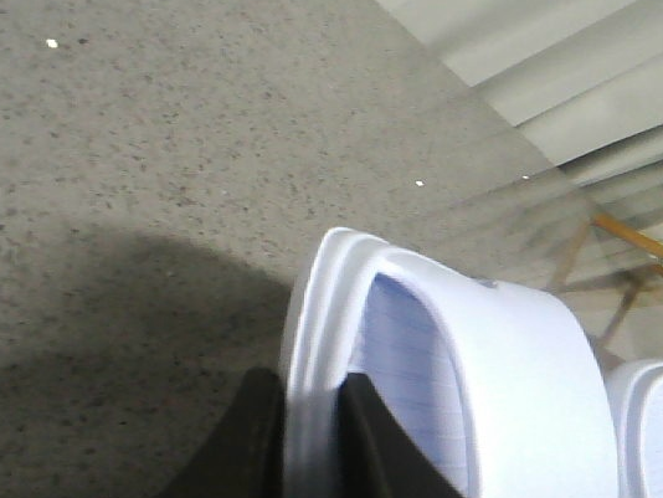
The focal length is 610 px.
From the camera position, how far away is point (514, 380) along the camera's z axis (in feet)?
0.52

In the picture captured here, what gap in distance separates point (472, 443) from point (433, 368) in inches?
1.45

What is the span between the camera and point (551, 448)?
6.23 inches

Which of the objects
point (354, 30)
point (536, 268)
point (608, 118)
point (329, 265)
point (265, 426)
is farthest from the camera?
point (608, 118)

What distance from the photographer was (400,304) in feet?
0.53

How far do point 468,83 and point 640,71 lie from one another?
8.67 inches

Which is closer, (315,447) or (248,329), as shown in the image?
(315,447)

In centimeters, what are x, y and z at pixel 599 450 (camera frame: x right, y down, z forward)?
(7.3, 5.5, 17.3)

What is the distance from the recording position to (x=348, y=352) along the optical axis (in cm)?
12.0

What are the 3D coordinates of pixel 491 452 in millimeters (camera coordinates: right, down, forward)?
(36, 46, 142)

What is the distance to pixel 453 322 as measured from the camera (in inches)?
6.04

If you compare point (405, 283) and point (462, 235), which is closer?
point (405, 283)

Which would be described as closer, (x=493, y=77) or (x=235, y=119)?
(x=235, y=119)

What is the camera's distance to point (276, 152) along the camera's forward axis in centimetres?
31.3

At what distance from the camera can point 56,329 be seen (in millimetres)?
185

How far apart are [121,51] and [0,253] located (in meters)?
0.10

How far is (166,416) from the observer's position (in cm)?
20.8

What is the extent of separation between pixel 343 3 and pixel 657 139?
0.63 m

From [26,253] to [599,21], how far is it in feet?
1.99

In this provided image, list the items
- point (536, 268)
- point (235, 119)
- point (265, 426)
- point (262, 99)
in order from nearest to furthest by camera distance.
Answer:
point (265, 426), point (235, 119), point (262, 99), point (536, 268)

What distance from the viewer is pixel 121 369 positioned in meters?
0.20

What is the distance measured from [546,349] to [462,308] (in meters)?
0.04

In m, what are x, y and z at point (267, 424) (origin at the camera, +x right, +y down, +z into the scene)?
(-0.010, 0.026, 0.091)
